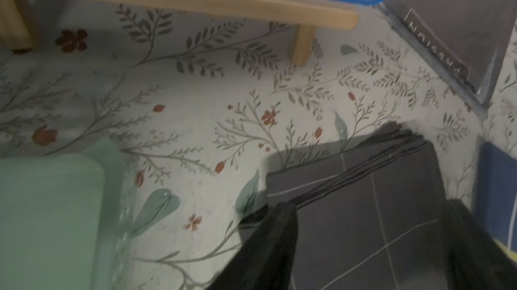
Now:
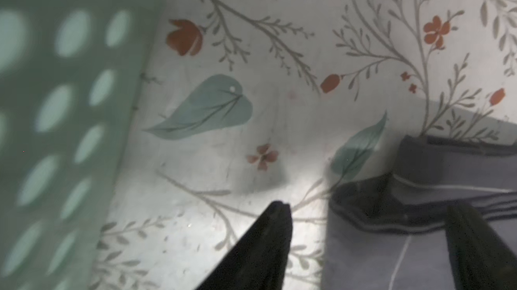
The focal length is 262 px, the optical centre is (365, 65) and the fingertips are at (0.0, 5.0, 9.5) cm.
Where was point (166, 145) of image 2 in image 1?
[135, 240]
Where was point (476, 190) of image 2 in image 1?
[316, 182]
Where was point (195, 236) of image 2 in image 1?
[164, 289]
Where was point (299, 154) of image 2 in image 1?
[214, 212]
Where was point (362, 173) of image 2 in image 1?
[255, 206]
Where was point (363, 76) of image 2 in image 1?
[237, 155]
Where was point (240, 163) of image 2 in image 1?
[180, 232]
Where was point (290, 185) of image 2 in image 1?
[214, 232]
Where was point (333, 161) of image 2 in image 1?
[235, 207]
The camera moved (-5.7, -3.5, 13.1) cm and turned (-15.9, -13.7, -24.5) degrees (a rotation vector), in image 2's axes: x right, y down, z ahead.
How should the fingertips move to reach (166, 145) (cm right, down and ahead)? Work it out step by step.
In image 1: (135, 240)
Lens distortion: small, but non-square pixels can throw off triangulation
Depth ~ 9.3 cm
Right of the camera = (x - centre x) * depth / focal length = (166 - 365) * 9.3 / 262 = -7.1 cm
Down from the camera = (y - centre y) * depth / focal length = (145 - 65) * 9.3 / 262 = 2.8 cm
From the fingertips = (right, down, depth) - fingertips = (-7.1, 2.8, 9.3) - (0.0, 5.0, 9.5) = (-7.1, -2.2, -0.2) cm
Between the fingers? no
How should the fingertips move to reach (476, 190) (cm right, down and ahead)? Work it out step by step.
In image 1: (316, 182)
Lens distortion: small
Corrected for the turn = (316, 182) rotated by (15.9, 13.7, 24.5) degrees = (354, 87)
Parallax in x = 354 - 476 = -122 px
Pixels from centre = 354 - 365 = -11 px
Depth = (focal length * move right - pixels from centre * move ahead) / parallax = (262 * (-5.7) - (-11) * 13.1) / (-122) = (-1493.4 - (-144.1)) / (-122) = -1349.3 / (-122) = 11.1 cm
Right of the camera ~ 4.7 cm
Down from the camera ~ 5.0 cm
From the fingertips = (right, down, depth) - fingertips = (4.7, 5.0, 11.1) - (0.0, 5.0, 9.5) = (4.7, 0.0, 1.6) cm
Between the fingers? maybe
